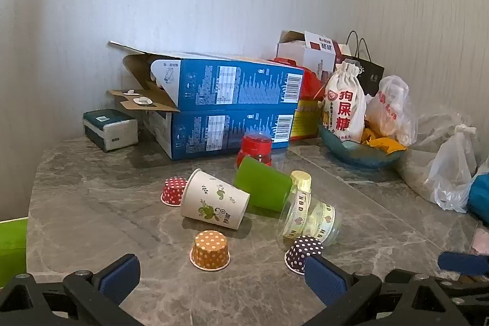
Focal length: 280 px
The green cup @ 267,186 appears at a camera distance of 40.2 centimetres.
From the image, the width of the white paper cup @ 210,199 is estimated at 5.9 centimetres.
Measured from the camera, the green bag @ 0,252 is 31.7 centimetres away.
